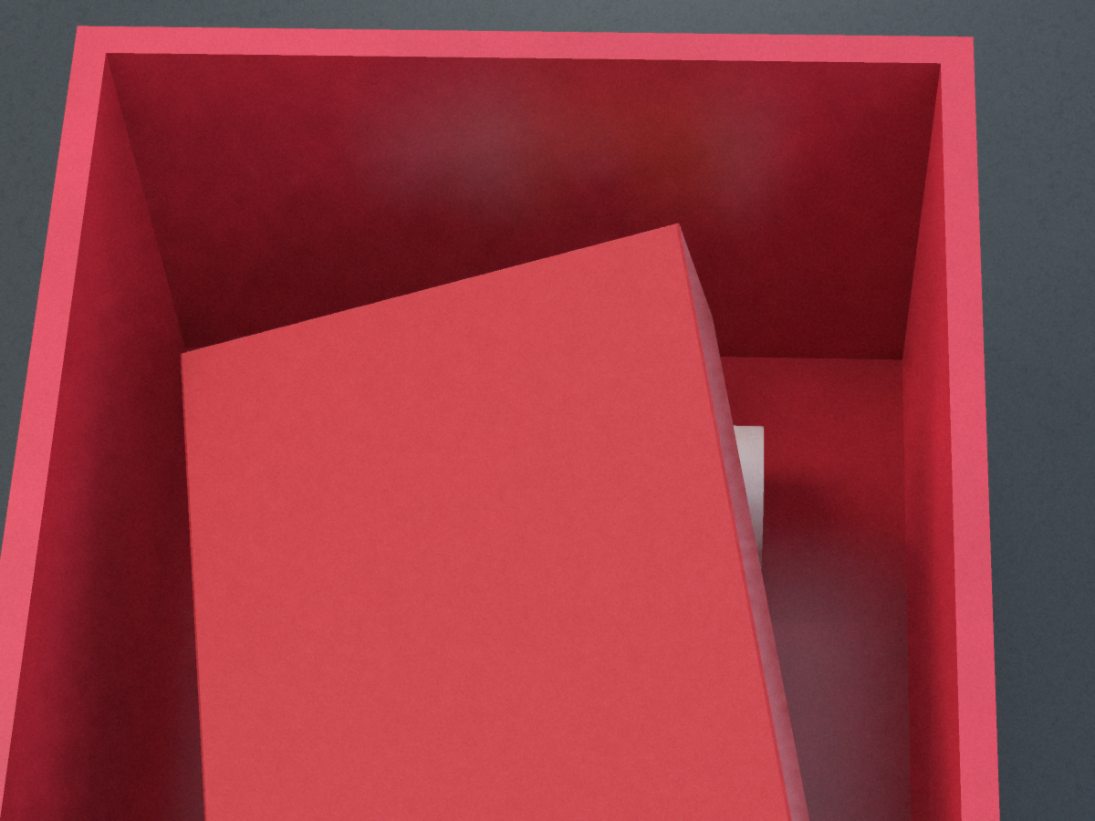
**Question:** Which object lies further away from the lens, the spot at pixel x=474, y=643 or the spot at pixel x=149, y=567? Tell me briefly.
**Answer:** The spot at pixel x=149, y=567, by depth.

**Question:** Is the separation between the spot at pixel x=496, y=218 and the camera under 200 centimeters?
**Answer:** Yes

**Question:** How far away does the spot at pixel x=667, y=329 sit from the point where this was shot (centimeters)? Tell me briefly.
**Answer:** 84 centimeters.

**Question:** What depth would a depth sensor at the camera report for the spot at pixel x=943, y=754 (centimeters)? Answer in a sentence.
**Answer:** I'd say 82 centimeters.

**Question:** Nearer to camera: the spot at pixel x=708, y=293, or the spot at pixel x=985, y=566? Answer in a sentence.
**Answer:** The closer one is the spot at pixel x=985, y=566.

